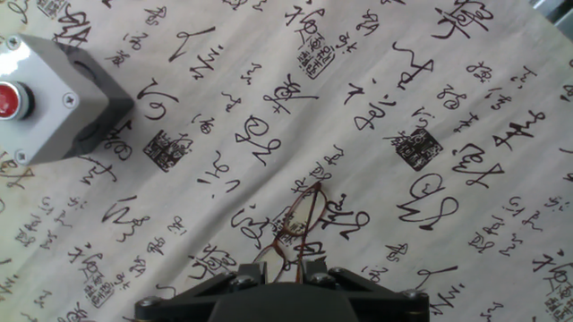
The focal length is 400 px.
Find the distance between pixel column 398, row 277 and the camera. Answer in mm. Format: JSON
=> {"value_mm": 368}
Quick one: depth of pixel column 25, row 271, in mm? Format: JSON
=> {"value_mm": 410}
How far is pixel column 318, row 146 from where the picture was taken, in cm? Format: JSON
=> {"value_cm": 36.0}
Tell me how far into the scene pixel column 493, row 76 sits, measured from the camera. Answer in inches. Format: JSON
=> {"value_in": 13.3}
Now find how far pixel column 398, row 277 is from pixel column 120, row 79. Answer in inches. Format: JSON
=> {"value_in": 12.3}
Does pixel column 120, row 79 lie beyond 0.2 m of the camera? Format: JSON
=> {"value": true}
